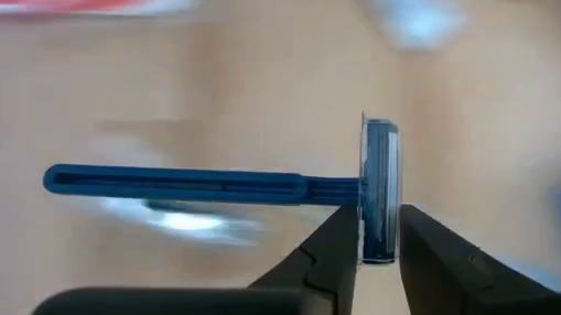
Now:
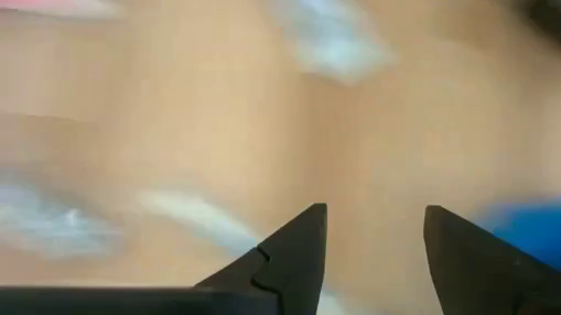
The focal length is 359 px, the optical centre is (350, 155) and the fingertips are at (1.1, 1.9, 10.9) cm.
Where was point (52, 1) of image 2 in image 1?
[134, 0]
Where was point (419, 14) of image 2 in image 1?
out of view
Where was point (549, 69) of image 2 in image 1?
out of view
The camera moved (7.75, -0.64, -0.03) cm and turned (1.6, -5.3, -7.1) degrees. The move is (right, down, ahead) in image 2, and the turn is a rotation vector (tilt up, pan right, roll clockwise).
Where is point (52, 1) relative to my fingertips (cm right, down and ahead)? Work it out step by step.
Same point in image 1: (134, 0)
Lens distortion: small
Without the rotation = (134, 0) rotated by (-1.6, 5.3, 7.1) degrees = (198, -3)
Disparity in x = 198 - 52 = 146 px
Pixels from centre = 198 - 350 = -152 px
Depth = (focal length * move right - pixels from centre * move ahead) / disparity = (359 * 7.75 - (-152) * (-0.03)) / 146 = (2782.25 - 4.56) / 146 = 2777.69 / 146 = 19.0 cm
Right of the camera: about -16.0 cm
Down from the camera: about -8.2 cm
Offset = (right, down, depth) - fingertips = (-16.0, -8.2, 19.0) - (1.1, 1.9, 10.9) = (-17.1, -10.1, 8.1) cm
Is that point where the fingertips would close? no
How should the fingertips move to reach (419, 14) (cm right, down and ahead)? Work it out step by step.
Same point in image 1: out of view, so can't triangulate
Depth by eye: about 22.7 cm
Right of the camera = (x - centre x) * depth / focal length = (419 - 350) * 22.7 / 359 = 4.4 cm
Down from the camera = (y - centre y) * depth / focal length = (14 - 155) * 22.7 / 359 = -8.9 cm
Offset = (right, down, depth) - fingertips = (4.4, -8.9, 22.7) - (1.1, 1.9, 10.9) = (3.3, -10.8, 11.8) cm
Is that point where the fingertips would close? no
